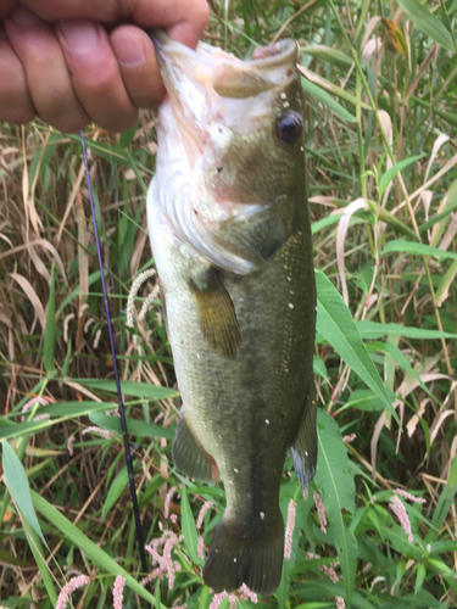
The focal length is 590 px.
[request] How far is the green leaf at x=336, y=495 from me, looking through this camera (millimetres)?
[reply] About 393 mm
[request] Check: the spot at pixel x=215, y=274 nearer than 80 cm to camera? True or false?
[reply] True
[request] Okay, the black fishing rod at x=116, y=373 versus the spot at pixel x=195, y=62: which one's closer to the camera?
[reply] The spot at pixel x=195, y=62
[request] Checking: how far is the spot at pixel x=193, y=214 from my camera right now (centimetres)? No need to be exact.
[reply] About 37 cm
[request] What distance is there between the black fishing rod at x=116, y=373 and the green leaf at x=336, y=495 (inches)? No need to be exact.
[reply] About 7 in
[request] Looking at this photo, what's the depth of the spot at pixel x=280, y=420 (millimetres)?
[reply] About 398 mm
